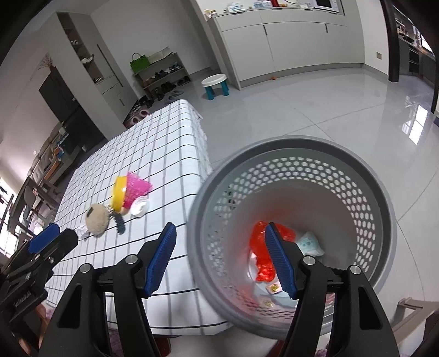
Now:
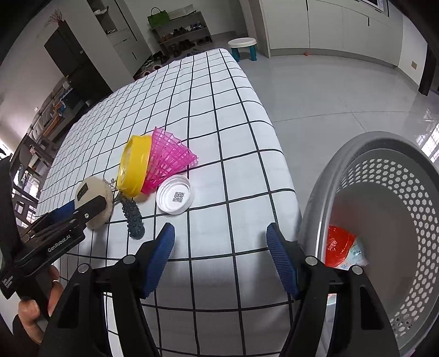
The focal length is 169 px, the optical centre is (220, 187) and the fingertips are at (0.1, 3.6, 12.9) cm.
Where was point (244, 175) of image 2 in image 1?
[172, 190]
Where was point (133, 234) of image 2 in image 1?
[119, 231]
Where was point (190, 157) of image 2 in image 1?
[146, 185]
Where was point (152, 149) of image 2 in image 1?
[128, 184]
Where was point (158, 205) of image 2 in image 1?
[132, 213]
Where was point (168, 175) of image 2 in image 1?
[137, 197]
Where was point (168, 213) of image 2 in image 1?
[137, 217]
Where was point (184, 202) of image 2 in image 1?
[143, 210]
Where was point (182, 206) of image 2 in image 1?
[142, 212]
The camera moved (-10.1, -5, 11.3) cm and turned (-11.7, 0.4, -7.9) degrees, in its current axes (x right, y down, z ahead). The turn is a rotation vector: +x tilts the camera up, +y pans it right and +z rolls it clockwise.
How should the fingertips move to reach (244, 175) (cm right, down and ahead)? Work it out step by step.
Match in image 1: (172, 190)
Lens distortion: small
Corrected for the turn = (172, 190) rotated by (11.7, -0.4, 7.9) degrees = (172, 148)
Parallax in x = 172 - 244 = -72 px
Pixels from centre = 172 - 220 = -48 px
Depth = (focal length * move right - pixels from centre * move ahead) / parallax = (169 * (-10.1) - (-48) * 11.3) / (-72) = (-1706.9 - (-542.4)) / (-72) = -1164.5 / (-72) = 16.2 cm
Right of the camera = (x - centre x) * depth / focal length = (244 - 220) * 16.2 / 169 = 2.3 cm
Down from the camera = (y - centre y) * depth / focal length = (175 - 187) * 16.2 / 169 = -1.2 cm
Offset = (right, down, depth) - fingertips = (2.3, -1.2, 16.2) - (0.1, 3.6, 12.9) = (2.2, -4.8, 3.3) cm
Between the fingers? no
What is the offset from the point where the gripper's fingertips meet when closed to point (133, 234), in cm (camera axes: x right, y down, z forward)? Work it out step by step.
Match in image 1: (119, 231)
Lens distortion: significant, but it mostly cancels in the depth
Corrected for the turn = (119, 231) rotated by (11.7, -0.4, 7.9) degrees = (117, 182)
Parallax in y = 182 - 234 = -52 px
Pixels from centre = 182 - 187 = -5 px
Depth = (focal length * move down - pixels from centre * move ahead) / parallax = (169 * (-5) - (-5) * 11.3) / (-52) = (-845 - (-56.5)) / (-52) = -788.5 / (-52) = 15.2 cm
Right of the camera ~ -8.9 cm
Down from the camera ~ 4.8 cm
Offset = (right, down, depth) - fingertips = (-8.9, 4.8, 15.2) - (0.1, 3.6, 12.9) = (-9.0, 1.2, 2.3) cm
Between the fingers? no
